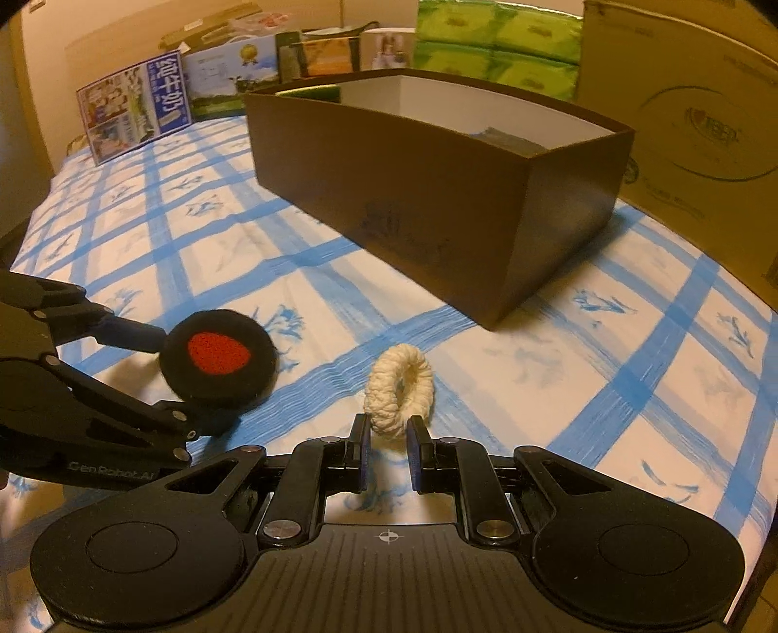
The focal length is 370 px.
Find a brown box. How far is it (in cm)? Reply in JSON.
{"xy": [479, 220], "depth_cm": 18.9}
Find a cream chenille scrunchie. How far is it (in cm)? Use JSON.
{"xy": [398, 392], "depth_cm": 15.7}
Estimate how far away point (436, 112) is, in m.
0.428
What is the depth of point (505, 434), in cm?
18.1
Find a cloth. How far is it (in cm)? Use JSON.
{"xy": [638, 365], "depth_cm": 20.8}
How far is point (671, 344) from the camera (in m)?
0.218
